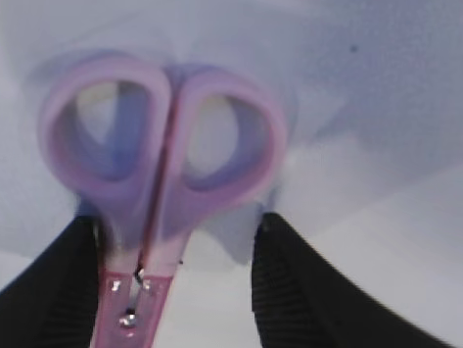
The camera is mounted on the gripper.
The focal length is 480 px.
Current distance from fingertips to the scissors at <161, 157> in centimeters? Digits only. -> 2.5
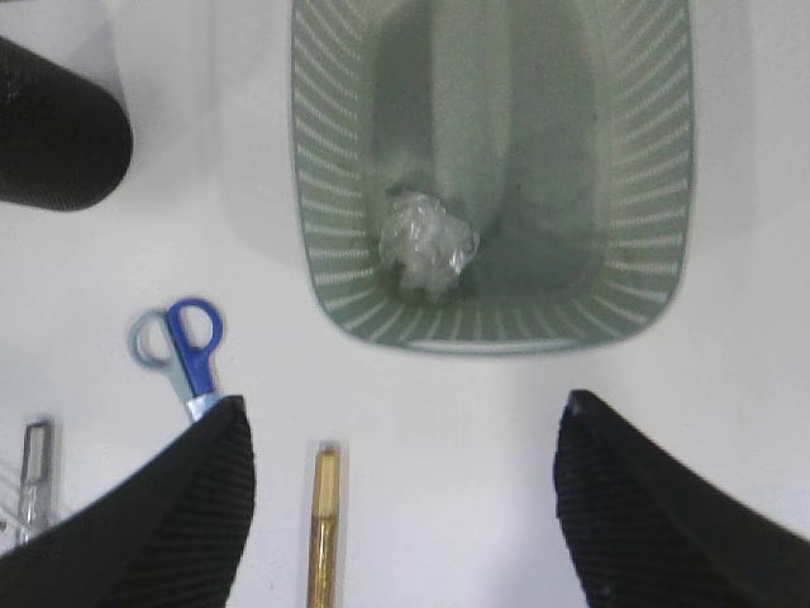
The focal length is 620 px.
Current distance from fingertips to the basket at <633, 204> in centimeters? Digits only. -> 21.6
